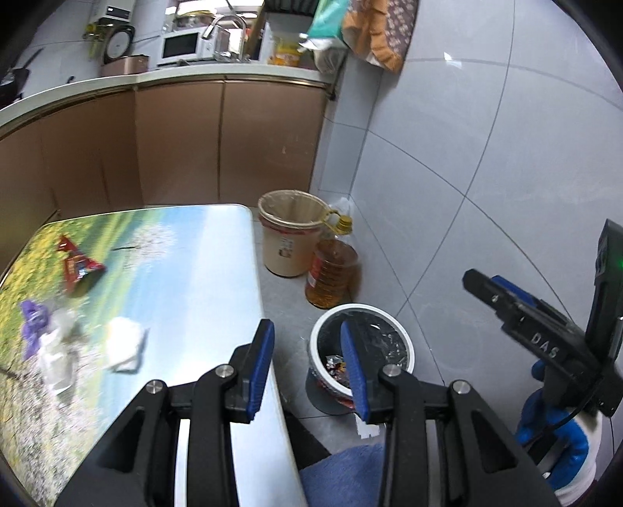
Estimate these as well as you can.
To fit around the beige bucket, the fingers should spread 0.204 metres.
The beige bucket at pixel [297, 227] and the white tissue at pixel [124, 333] are 0.645 metres apart.
The camera sees the beige bucket at a depth of 0.793 metres.
